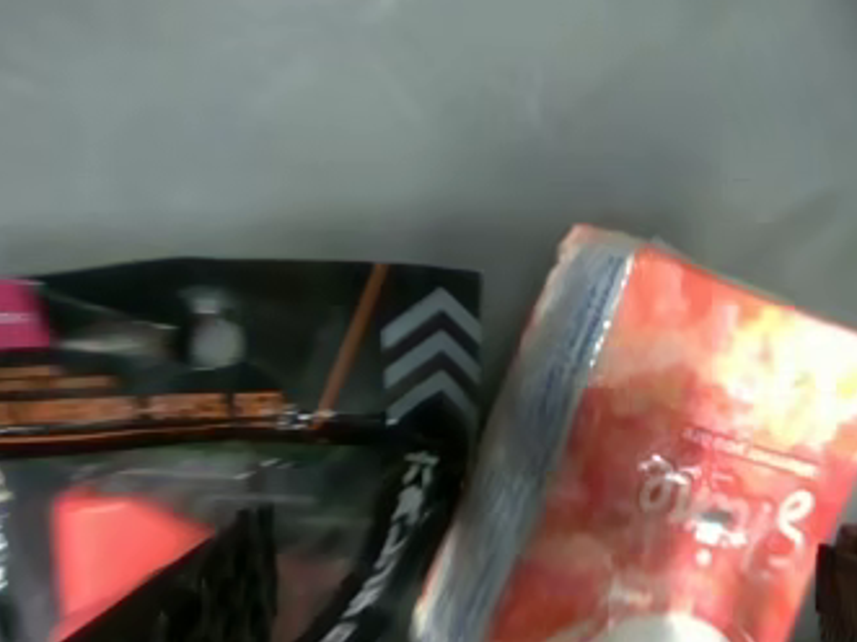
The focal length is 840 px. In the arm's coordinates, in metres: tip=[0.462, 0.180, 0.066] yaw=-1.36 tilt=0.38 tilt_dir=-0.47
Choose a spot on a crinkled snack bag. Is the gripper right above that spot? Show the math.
Crinkled snack bag: at (692, 405)
Where the gripper would land: (497, 485)
Error right in the picture ≈ 0.027 m
Error up in the picture ≈ 0.012 m
Picture right, in the arm's axes = (cos(yaw), sin(yaw)) = (cos(-1.36), sin(-1.36)) = (0.209, -0.978)
Picture up, in the arm's axes = (-sin(yaw), cos(yaw)) = (0.978, 0.209)
Move = error right × picture right + error up × picture up = 0.027 × (0.209, -0.978) + 0.012 × (0.978, 0.209) = (0.017, -0.024) m
New position = tip + move = (0.462, 0.180) + (0.017, -0.024) = (0.479, 0.156) m
Length of the move = √(0.017² + (-0.024)²) = 0.029 m
Lined up (within 0.02 m)? 0.029 ≥ 0.02, so no
